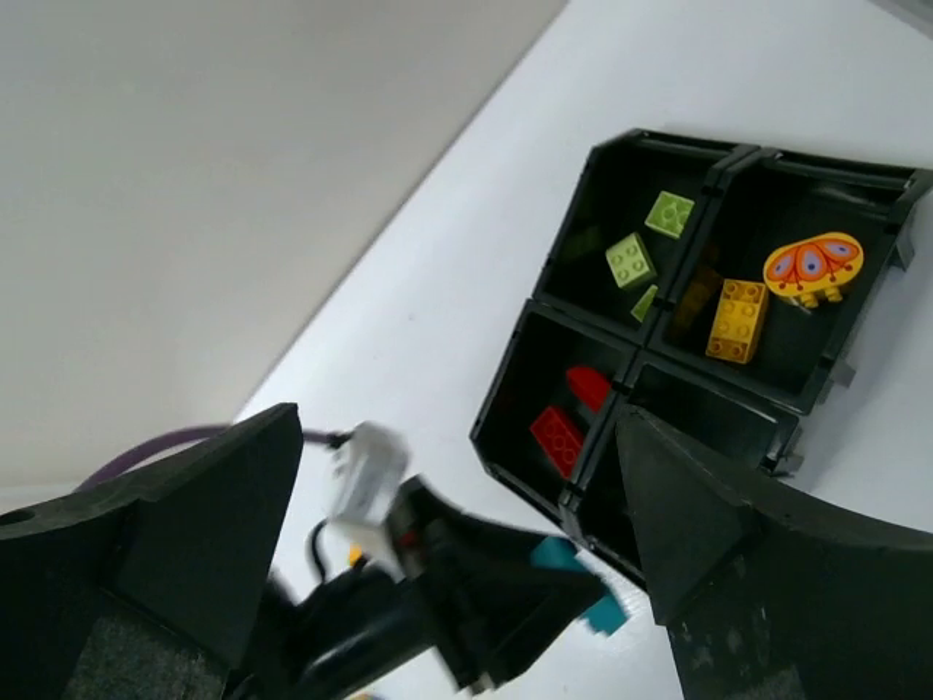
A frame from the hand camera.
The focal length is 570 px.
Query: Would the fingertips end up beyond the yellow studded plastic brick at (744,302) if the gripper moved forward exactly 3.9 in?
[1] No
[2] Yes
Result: [1] No
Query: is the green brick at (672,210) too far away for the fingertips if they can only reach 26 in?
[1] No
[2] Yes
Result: [1] No
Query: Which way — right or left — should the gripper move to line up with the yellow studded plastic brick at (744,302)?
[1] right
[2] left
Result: [1] right
